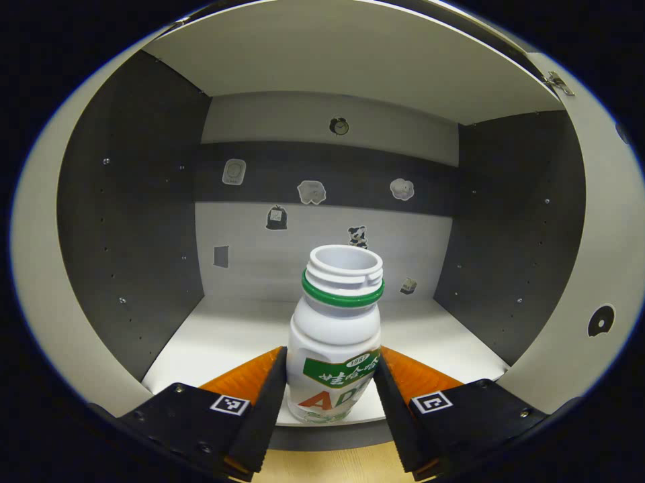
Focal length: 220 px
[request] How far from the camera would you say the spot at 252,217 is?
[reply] about 34.0 centimetres
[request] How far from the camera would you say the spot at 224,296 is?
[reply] about 37.8 centimetres
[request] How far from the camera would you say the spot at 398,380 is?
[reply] about 8.4 centimetres
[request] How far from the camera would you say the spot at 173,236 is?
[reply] about 26.1 centimetres
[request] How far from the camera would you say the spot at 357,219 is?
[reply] about 35.9 centimetres
